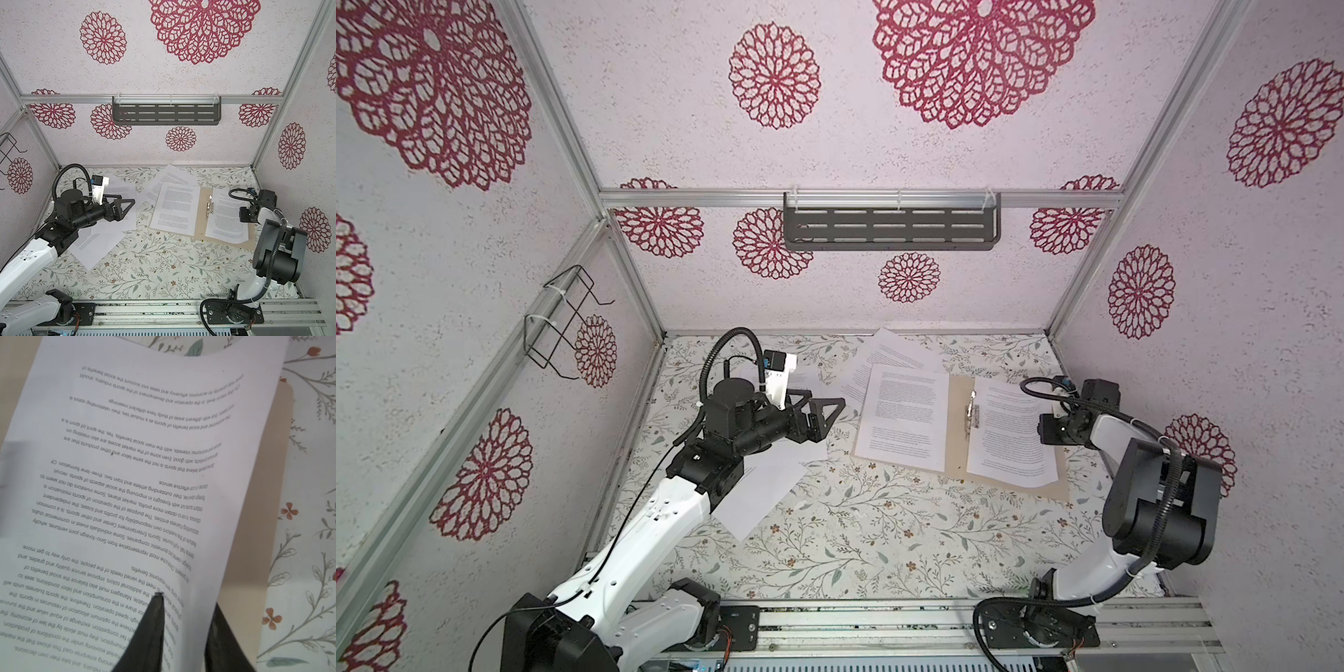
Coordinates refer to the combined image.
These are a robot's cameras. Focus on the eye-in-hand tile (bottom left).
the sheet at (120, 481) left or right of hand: left
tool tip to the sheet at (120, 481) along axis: 0.074 m
